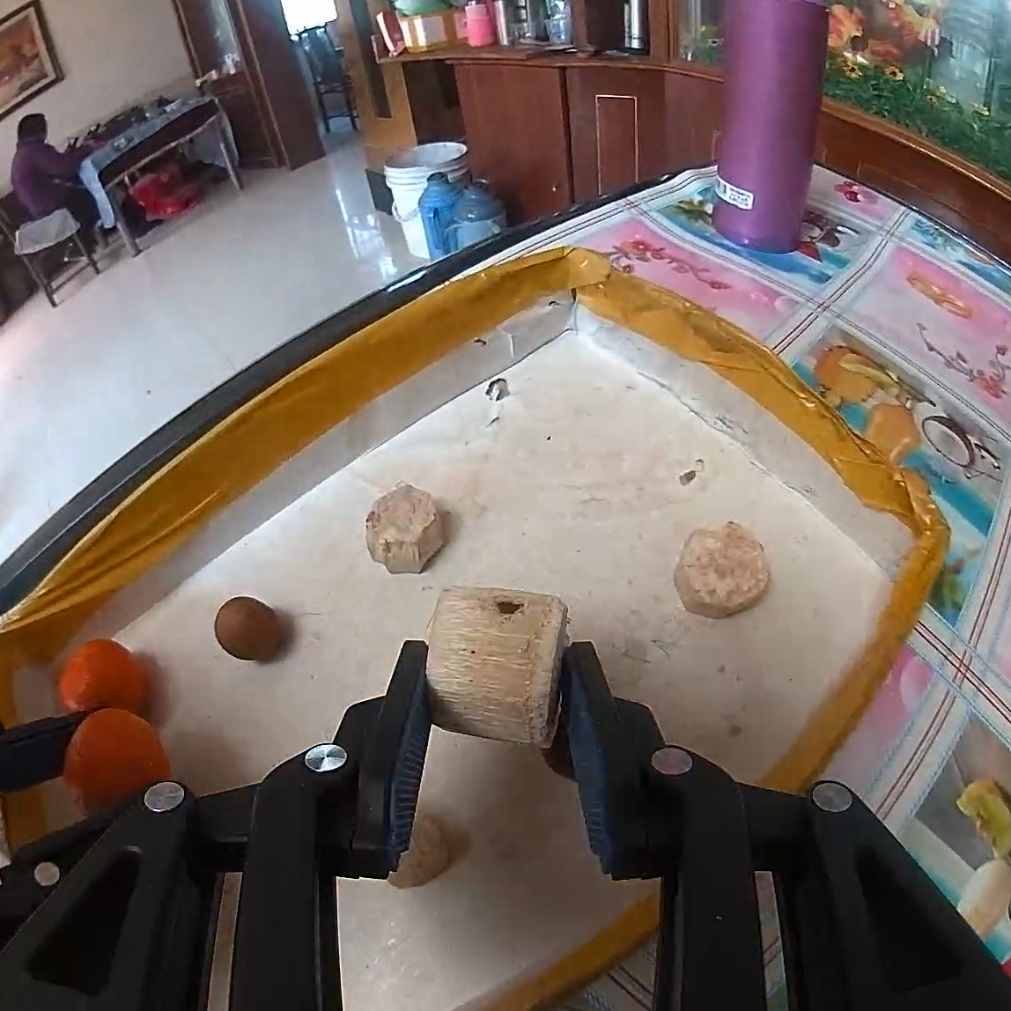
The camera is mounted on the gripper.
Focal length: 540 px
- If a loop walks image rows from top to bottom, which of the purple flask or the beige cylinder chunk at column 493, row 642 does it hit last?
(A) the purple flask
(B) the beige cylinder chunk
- B
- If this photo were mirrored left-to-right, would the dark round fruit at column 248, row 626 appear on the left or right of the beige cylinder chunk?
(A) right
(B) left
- A
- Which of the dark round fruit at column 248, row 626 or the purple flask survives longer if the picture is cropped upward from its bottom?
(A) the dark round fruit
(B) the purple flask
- B
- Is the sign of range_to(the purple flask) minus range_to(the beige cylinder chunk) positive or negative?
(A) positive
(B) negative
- A
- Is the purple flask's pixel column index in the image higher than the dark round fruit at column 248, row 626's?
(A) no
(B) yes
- B
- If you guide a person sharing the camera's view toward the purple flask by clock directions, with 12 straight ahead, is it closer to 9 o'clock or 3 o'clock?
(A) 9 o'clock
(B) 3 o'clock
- B
